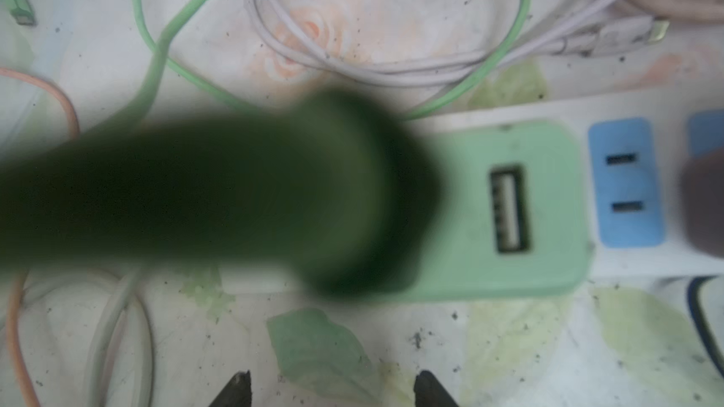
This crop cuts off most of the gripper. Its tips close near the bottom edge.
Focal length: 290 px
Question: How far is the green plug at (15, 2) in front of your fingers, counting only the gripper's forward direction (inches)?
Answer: About 5.2 in.

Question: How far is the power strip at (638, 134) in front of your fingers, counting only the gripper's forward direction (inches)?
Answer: About 1.0 in.

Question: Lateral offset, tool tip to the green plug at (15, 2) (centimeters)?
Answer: 17.4 cm to the left.

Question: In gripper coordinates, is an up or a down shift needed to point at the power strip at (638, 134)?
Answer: Up.

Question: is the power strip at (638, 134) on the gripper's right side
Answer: Yes.

